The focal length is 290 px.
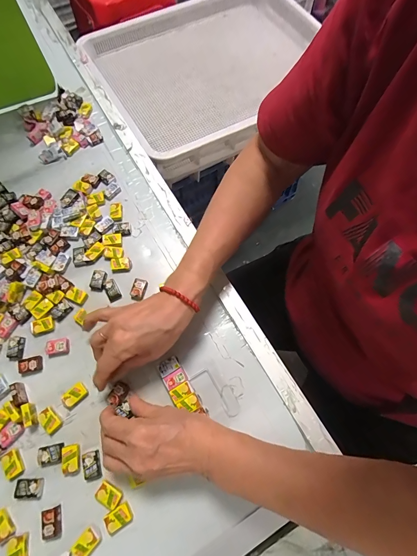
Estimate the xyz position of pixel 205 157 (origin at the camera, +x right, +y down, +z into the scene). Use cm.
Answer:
(-0.6, -29.4, 70.8)

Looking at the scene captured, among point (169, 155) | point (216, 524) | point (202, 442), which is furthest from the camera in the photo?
point (169, 155)

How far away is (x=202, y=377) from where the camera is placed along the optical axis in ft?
1.155

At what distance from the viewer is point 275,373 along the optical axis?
353 millimetres

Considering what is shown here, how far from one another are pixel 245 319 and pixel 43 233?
12.27 inches

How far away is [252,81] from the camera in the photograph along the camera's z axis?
2.685 ft

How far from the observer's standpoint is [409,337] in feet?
0.747

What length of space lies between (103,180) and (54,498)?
0.414 m

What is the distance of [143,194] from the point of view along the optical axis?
457 mm

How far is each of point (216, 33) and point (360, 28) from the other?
0.912 metres

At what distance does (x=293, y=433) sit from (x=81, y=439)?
0.237 m

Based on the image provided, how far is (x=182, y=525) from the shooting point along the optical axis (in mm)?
299

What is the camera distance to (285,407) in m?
0.339

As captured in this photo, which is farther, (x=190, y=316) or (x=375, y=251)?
(x=190, y=316)

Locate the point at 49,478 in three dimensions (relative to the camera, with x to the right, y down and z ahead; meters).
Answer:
(-0.172, 0.217, 0.314)

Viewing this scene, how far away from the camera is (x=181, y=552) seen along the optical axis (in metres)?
0.291

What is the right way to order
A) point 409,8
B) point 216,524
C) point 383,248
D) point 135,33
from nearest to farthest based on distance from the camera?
point 409,8 → point 383,248 → point 216,524 → point 135,33

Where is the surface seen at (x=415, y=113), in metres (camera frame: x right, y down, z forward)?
(0.132, -0.106, 0.187)

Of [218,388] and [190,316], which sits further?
[218,388]

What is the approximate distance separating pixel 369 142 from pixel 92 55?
947mm

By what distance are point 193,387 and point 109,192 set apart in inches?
12.31

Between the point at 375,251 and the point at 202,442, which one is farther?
the point at 202,442

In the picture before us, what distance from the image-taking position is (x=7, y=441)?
0.324 m
